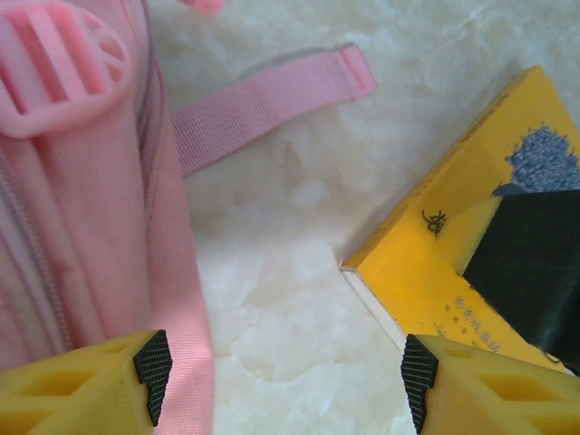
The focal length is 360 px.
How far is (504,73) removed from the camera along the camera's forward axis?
0.245 m

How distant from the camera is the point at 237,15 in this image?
0.535ft

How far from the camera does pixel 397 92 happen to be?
0.657 ft

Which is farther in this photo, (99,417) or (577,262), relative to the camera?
(577,262)

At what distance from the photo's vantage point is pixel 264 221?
15.9cm

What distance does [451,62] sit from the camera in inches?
8.76

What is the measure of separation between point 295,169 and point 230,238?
0.045 m

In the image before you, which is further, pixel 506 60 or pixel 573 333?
pixel 506 60

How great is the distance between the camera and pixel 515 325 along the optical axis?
0.396 ft

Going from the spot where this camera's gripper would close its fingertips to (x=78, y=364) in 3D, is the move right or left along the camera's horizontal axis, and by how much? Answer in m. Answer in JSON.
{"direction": "left", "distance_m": 0.042}

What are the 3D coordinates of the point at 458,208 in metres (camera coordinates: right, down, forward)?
(0.095, -0.006, 0.193)

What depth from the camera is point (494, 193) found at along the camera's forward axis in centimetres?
20.6

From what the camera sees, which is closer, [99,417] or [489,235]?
[99,417]

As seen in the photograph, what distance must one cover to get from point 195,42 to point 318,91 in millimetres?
62

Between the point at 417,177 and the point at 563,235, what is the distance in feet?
0.289

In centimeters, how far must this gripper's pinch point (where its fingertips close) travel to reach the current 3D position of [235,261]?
6.4

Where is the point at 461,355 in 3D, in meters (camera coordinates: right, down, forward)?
(0.039, 0.030, 0.077)

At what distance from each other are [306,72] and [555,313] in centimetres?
14.3

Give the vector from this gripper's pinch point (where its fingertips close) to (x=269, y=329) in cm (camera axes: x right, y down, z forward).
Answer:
(-0.7, 1.3, 6.1)

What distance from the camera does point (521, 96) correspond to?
9.08 inches

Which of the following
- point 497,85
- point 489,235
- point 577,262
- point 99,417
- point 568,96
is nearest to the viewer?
point 99,417

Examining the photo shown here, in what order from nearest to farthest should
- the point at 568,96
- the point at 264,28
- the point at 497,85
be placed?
the point at 264,28, the point at 497,85, the point at 568,96

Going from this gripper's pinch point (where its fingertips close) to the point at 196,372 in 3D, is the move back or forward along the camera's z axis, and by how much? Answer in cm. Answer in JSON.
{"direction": "forward", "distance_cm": 3.8}

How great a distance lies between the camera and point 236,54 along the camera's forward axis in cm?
16.1

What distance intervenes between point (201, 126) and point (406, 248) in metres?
0.112

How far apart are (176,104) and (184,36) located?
3.1 centimetres

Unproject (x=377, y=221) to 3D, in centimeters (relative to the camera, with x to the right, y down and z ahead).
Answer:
(4.8, 0.1, 18.5)
